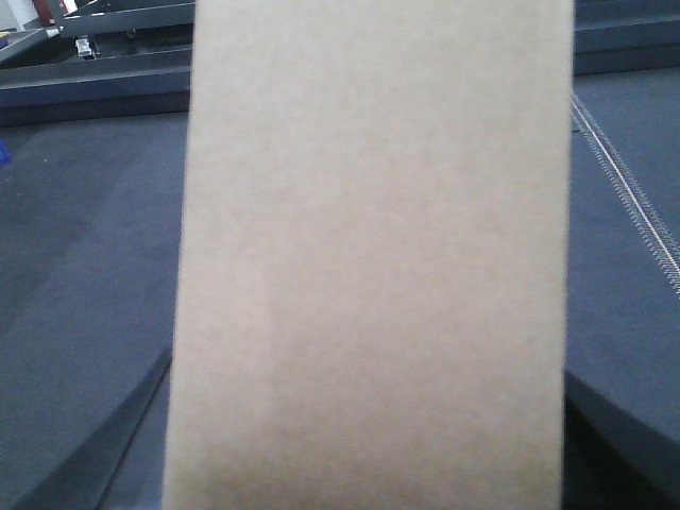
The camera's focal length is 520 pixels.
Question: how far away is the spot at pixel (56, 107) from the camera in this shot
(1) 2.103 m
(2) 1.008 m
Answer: (2)

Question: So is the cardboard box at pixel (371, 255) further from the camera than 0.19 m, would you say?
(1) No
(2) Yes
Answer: (1)

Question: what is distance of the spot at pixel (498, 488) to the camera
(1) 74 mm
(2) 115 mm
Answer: (1)

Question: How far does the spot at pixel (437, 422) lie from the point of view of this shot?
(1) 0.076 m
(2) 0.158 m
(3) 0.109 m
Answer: (1)

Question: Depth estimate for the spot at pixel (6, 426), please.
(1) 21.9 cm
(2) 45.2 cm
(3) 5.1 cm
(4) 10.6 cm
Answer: (2)

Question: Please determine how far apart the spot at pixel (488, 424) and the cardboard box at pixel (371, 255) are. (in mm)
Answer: 29 mm

